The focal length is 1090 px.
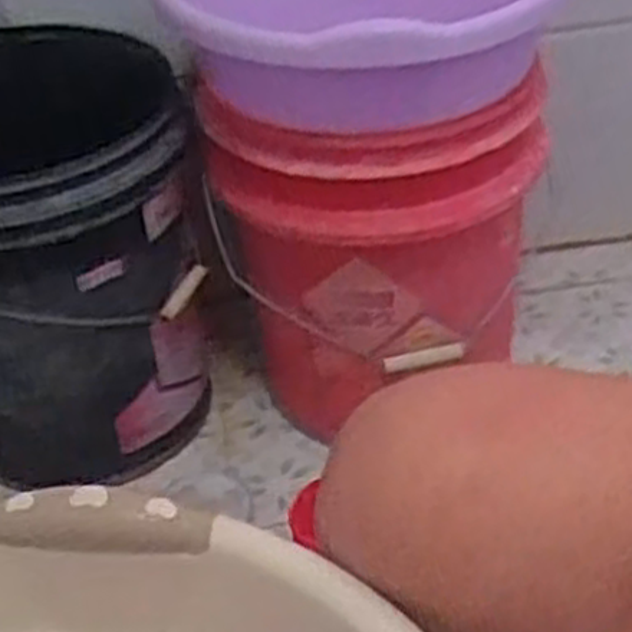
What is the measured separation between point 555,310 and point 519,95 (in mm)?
455

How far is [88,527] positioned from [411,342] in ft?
1.830

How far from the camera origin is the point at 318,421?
1158mm

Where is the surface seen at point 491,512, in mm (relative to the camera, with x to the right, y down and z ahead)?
(71, 79, 429)

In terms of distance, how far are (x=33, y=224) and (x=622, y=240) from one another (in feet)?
2.492

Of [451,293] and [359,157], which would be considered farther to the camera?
[451,293]

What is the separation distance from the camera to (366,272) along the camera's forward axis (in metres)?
0.979

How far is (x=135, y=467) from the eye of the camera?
1158 mm

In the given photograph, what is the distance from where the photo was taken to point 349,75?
0.818m

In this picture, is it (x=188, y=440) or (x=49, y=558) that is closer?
(x=49, y=558)

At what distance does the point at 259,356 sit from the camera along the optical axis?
4.194 ft

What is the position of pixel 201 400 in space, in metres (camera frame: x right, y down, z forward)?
(-0.121, 0.090, 1.167)

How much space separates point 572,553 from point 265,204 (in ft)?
1.905

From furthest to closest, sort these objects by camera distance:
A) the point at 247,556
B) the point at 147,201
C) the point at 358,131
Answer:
the point at 147,201
the point at 358,131
the point at 247,556

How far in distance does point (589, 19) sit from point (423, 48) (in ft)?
1.295

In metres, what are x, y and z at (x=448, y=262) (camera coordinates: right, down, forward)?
(0.118, -0.048, 0.960)

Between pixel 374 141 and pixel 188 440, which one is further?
pixel 188 440

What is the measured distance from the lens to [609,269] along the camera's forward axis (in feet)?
4.429

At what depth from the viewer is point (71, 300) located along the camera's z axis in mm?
985

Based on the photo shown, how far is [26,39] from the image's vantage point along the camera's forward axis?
113.3cm

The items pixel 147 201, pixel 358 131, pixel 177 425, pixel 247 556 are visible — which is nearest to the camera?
pixel 247 556

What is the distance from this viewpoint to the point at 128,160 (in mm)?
942

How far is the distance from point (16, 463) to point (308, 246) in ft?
1.313
